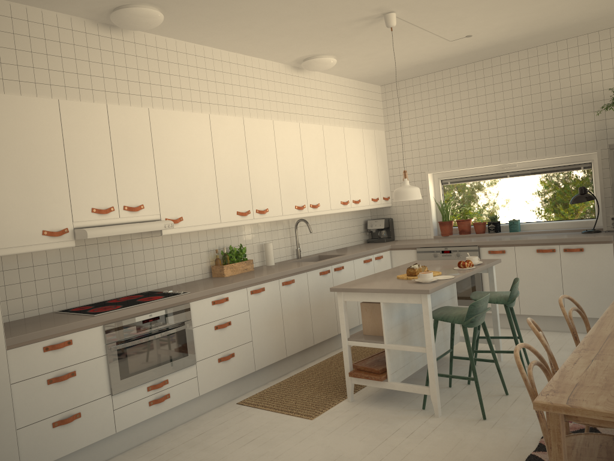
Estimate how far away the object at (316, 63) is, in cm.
524.1
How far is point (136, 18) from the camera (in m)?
3.56
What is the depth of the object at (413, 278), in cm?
403.1
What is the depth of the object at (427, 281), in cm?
373.9
